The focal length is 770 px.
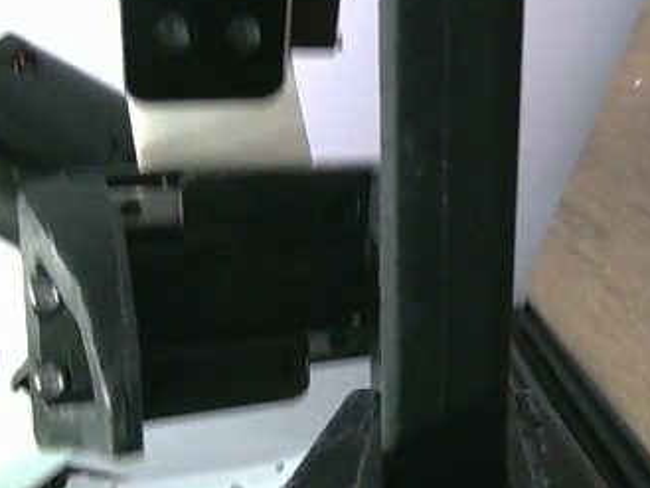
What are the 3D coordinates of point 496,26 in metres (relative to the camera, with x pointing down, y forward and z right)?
(-0.018, 0.062, 0.014)

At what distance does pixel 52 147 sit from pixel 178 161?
8.1 centimetres

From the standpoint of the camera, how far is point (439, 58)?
0.205 ft

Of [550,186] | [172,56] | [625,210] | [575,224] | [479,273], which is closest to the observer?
[479,273]

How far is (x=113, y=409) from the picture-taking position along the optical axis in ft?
0.489

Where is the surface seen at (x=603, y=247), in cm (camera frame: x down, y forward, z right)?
(0.4, 56.0, 20.9)

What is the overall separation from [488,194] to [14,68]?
0.245 m

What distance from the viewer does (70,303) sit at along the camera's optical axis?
17.3 centimetres

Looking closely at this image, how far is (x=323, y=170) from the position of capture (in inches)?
8.54

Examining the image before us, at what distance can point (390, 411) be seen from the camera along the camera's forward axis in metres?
0.074

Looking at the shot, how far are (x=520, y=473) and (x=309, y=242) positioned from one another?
14.8 cm

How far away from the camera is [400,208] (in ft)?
0.219

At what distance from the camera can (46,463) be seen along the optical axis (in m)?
0.433

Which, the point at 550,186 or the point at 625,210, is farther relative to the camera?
the point at 550,186

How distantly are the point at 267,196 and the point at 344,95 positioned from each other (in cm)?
49.7

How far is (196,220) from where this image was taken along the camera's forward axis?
0.213 m

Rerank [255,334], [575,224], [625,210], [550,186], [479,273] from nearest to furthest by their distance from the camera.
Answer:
[479,273] → [255,334] → [625,210] → [575,224] → [550,186]

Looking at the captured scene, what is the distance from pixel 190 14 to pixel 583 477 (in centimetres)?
16.1

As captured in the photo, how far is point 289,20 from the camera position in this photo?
0.671 feet

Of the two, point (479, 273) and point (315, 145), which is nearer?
point (479, 273)

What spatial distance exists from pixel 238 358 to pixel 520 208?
0.558m

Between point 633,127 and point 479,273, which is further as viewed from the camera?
point 633,127

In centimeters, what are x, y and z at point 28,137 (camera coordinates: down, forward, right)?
(-3.7, 27.7, -10.1)
